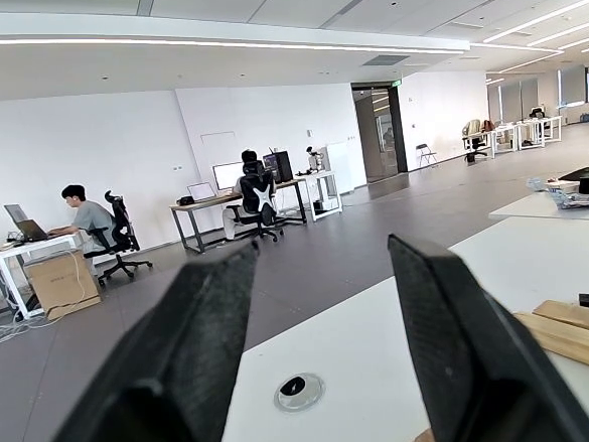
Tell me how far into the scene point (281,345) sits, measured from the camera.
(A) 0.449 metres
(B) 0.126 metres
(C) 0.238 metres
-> A
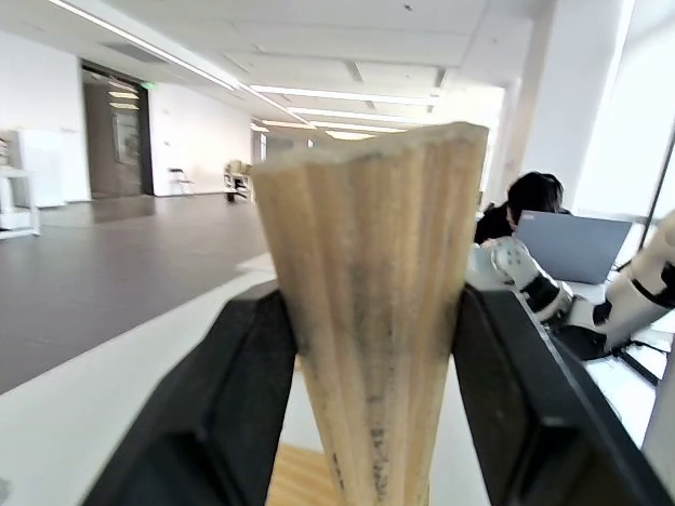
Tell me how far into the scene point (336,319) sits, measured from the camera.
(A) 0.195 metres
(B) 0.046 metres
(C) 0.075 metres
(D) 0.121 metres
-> C
